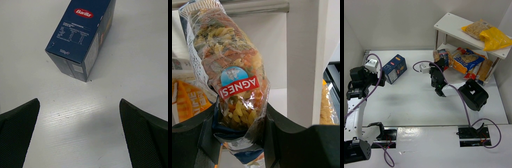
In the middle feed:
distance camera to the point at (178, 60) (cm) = 23.6
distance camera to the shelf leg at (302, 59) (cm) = 31.7
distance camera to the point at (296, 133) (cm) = 4.4
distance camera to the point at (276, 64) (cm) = 59.0
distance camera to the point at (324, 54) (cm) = 25.1
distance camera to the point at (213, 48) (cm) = 11.3
